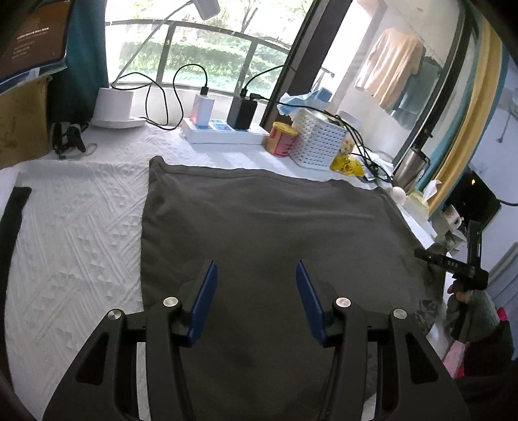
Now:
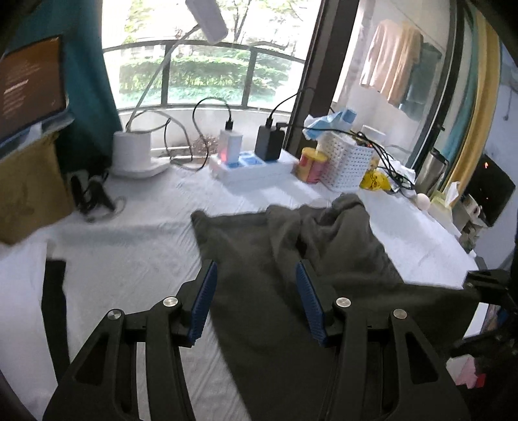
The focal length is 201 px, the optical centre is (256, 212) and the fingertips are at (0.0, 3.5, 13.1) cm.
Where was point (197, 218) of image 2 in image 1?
[153, 162]
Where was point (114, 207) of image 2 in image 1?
[85, 150]
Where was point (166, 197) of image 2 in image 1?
[133, 146]
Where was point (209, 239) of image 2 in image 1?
[158, 180]
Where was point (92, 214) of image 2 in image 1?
[65, 154]
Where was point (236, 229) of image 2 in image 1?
[188, 177]
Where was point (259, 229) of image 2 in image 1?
[212, 180]
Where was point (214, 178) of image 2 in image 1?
[182, 138]
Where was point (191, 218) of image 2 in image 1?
[149, 163]
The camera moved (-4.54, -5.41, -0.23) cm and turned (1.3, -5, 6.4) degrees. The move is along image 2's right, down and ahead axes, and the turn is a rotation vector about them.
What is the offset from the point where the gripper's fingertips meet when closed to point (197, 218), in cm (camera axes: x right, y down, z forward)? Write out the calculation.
In image 1: (153, 162)
Lens distortion: too large to triangulate
Estimated depth ≈ 25.5 cm
Right of the camera ≈ -7.8 cm
Down from the camera ≈ 0.7 cm
From the fingertips = (right, down, depth) - fingertips = (-7.8, 0.7, 25.5) - (0.0, 3.5, 13.1) = (-7.8, -2.8, 12.4) cm
Between the fingers? no
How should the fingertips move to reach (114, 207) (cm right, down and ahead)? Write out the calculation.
In image 1: (85, 150)
Lens distortion: too large to triangulate
Estimated depth ≈ 23.8 cm
Right of the camera ≈ -20.7 cm
Down from the camera ≈ -0.7 cm
From the fingertips = (right, down, depth) - fingertips = (-20.7, -0.7, 23.8) - (0.0, 3.5, 13.1) = (-20.7, -4.2, 10.7) cm
Between the fingers? no
